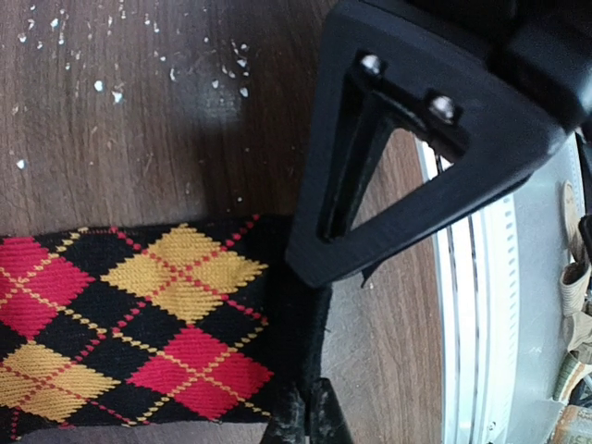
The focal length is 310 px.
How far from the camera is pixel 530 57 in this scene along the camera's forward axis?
1.52 inches

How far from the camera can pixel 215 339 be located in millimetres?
110

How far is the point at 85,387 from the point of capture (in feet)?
0.276

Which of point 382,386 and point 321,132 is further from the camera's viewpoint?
point 382,386

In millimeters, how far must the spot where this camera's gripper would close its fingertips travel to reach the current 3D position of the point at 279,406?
22

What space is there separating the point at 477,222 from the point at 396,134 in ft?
0.332

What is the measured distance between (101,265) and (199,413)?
6.9 cm

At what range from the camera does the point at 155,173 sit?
0.106 metres

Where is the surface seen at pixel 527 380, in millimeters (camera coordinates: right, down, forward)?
(280, 187, 291)

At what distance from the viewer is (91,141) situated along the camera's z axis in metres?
0.093

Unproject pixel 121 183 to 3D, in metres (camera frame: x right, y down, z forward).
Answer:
(-0.067, -0.017, 0.100)

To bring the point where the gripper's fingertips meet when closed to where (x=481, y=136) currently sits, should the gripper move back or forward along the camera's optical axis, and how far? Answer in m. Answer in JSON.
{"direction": "back", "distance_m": 0.036}

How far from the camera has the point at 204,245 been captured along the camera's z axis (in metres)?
0.111

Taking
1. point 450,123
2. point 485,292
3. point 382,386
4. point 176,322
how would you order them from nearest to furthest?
1. point 450,123
2. point 176,322
3. point 382,386
4. point 485,292

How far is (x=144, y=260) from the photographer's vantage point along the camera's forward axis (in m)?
0.100

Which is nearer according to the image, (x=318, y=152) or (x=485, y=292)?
(x=318, y=152)

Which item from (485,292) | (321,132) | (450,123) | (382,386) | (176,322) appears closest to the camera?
(450,123)

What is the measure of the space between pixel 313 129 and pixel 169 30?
0.086m

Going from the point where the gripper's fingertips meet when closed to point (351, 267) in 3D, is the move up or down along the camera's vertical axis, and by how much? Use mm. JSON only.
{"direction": "up", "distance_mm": 43}

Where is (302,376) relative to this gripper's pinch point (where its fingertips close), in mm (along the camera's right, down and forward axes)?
(-2, -6, 1)

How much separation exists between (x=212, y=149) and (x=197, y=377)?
0.089 m

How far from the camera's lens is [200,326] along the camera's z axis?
10.8cm

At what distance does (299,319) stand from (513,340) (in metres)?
0.273

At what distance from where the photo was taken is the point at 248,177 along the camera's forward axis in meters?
0.125

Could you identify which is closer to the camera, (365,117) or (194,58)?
(365,117)

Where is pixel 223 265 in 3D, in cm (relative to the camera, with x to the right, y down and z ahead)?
(-3.0, 1.3, 11.3)

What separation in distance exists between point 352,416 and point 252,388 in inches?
2.88
